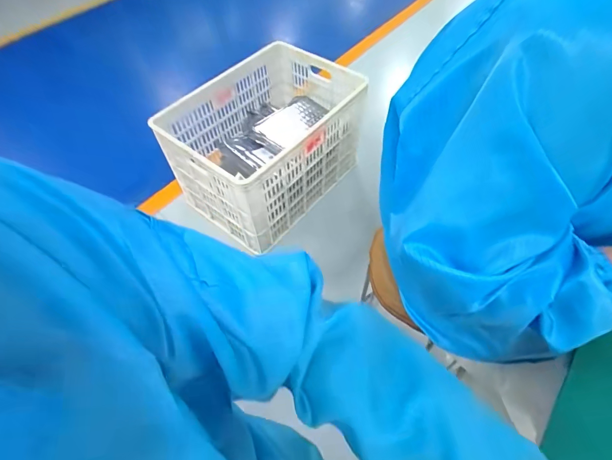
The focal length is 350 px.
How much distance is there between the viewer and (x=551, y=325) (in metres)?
0.357

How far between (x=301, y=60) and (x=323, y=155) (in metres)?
0.451

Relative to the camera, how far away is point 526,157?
0.940ft

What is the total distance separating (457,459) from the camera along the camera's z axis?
0.221 meters

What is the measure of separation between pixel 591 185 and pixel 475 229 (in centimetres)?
9.9

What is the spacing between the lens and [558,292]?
34.7 centimetres

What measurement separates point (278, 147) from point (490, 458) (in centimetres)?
116.2

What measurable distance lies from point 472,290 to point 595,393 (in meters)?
0.220

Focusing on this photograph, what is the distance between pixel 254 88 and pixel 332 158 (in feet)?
1.424

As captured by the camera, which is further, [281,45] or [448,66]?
[281,45]

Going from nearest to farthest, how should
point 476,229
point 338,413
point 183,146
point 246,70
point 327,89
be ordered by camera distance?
point 338,413
point 476,229
point 183,146
point 246,70
point 327,89

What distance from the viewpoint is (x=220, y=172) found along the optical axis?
103.3 centimetres

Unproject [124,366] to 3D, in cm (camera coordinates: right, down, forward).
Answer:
(-9.3, 7.0, 17.9)

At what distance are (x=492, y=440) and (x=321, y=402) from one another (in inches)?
4.66

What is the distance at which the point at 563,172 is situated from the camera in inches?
11.57

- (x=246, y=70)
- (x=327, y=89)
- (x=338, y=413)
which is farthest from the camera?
(x=327, y=89)

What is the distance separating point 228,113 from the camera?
136.2 cm

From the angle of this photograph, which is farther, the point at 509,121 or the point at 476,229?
the point at 476,229

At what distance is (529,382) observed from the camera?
0.563m

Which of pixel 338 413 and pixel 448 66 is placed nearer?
pixel 338 413

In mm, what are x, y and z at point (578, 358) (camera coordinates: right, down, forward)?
(331, 155, 426)

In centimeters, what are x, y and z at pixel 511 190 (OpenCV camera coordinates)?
(17.9, -3.5, 30.5)

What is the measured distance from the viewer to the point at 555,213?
0.316m
